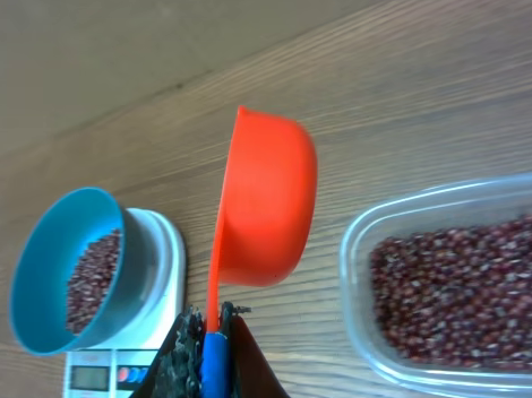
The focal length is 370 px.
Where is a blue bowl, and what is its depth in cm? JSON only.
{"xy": [84, 216], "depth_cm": 42.8}
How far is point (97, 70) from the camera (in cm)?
54.4
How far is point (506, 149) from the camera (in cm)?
28.8
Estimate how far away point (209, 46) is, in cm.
48.9
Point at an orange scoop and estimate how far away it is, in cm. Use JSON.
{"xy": [271, 175], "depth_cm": 10.8}
